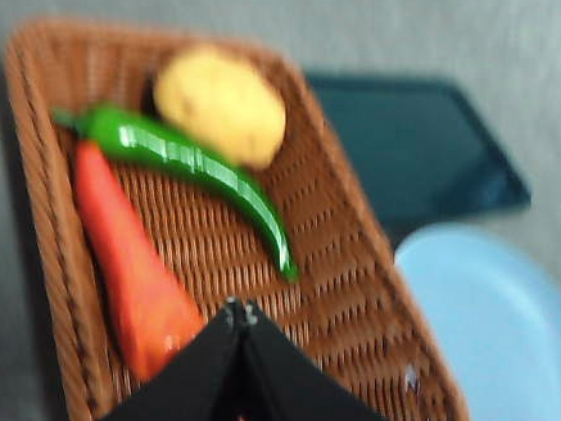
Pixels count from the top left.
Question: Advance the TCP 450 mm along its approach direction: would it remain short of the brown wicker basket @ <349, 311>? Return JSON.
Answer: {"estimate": false}

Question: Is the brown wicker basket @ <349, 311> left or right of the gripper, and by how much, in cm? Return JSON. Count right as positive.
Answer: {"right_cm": 6}

